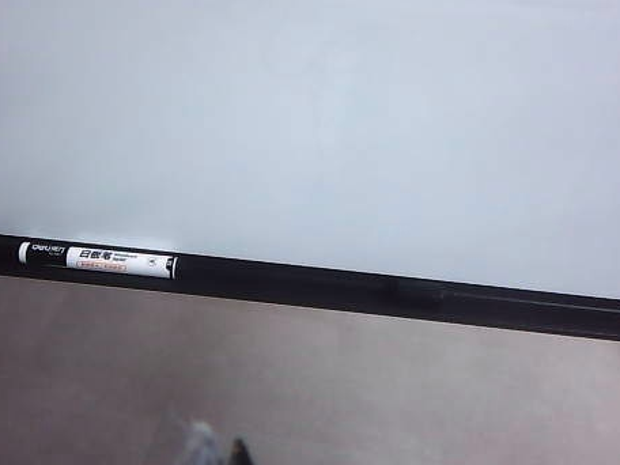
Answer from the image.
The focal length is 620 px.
(1) What depth does the camera see the spot at (460, 430) at in centimetres? Just the number.
Solution: 94.8
(2) Let me know the depth of the spot at (416, 377). Use centimetres. Just the number.
Solution: 94.3
(3) Could you work out the distance between the spot at (0, 307) and the spot at (416, 377) in centimetres? Just the number.
Solution: 60.4
(4) Looking at this photo, what's the depth of the spot at (252, 191) in centimetres? Just the number.
Solution: 39.9
(5) What's the spatial distance between the spot at (460, 430) and the spot at (324, 48) in centimetres? Just the number.
Solution: 75.0
(6) What's the camera-distance offset of the spot at (53, 360) beyond the spot at (324, 48) in centimetres? Just the number.
Solution: 51.0
(7) Looking from the camera, how much further away is the spot at (0, 307) than the spot at (341, 30) in centimetres? Just the number.
Solution: 48.5
